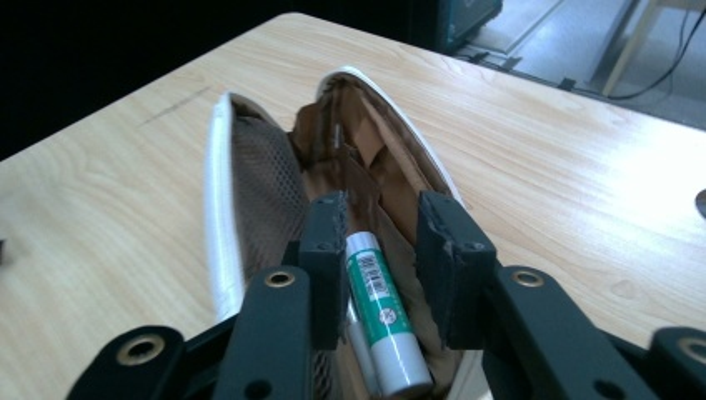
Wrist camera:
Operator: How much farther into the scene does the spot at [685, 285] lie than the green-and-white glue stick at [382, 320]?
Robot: The spot at [685, 285] is farther by 4.2 cm.
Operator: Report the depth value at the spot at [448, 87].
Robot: That's 37.7 cm.
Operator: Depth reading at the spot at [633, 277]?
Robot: 22.6 cm or so.
